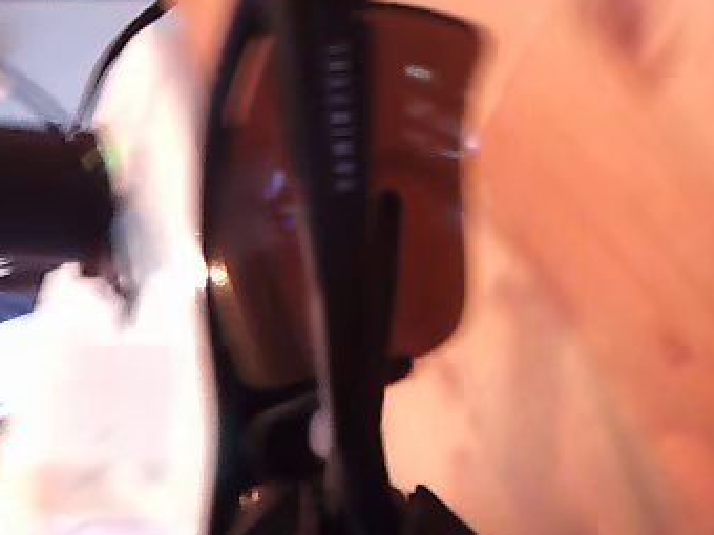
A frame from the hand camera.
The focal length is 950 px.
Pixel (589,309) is 0.000 meters above the table.
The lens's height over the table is 0.148 meters.
